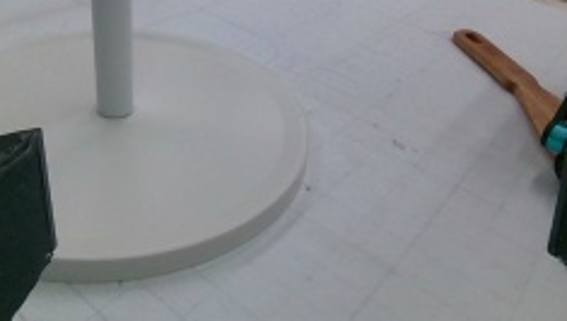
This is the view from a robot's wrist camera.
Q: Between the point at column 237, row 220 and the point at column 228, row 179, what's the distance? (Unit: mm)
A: 28 millimetres.
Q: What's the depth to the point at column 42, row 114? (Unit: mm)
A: 265 millimetres.
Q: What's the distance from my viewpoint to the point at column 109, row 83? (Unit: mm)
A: 261 millimetres.
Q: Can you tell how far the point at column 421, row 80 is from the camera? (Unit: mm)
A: 388 millimetres.
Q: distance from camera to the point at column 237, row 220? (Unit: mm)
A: 226 millimetres.
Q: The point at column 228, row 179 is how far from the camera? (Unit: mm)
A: 248 millimetres.
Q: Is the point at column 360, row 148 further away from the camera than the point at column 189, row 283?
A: Yes.
